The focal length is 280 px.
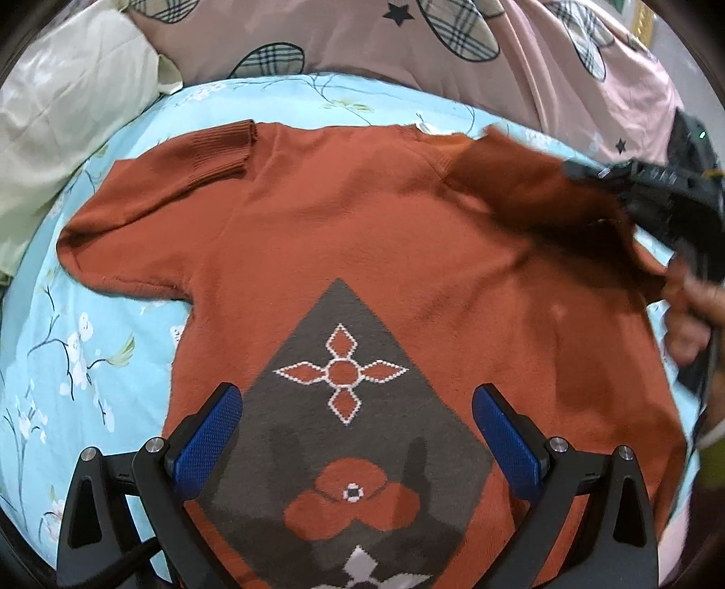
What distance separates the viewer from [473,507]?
4.88 inches

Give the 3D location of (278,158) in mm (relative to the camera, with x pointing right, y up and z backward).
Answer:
(-77, 141, -236)

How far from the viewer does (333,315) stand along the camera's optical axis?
0.18 meters

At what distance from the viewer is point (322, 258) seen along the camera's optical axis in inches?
7.81

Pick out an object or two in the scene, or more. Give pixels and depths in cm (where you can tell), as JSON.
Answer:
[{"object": "light-blue floral bedsheet", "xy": [68, 362]}, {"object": "cream pillow", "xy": [59, 113]}, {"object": "orange knit sweater", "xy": [344, 236], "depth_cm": 21.1}, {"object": "sleeve", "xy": [535, 199]}]

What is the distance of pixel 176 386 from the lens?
0.14 m

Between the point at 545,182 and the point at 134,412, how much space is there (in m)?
0.35

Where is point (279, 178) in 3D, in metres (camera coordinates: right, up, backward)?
(-0.072, 0.115, -0.229)

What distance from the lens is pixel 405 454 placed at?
5.54 inches

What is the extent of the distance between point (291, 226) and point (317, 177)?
6.6 centimetres

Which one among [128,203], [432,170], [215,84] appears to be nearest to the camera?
[128,203]

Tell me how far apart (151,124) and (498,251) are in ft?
1.63

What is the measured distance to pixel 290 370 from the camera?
156mm

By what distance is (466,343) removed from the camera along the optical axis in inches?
7.16

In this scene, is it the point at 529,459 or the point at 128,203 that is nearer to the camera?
the point at 529,459

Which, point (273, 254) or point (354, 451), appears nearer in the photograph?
point (354, 451)

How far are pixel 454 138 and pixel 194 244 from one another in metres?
0.32

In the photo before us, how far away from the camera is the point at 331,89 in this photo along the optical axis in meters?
0.33
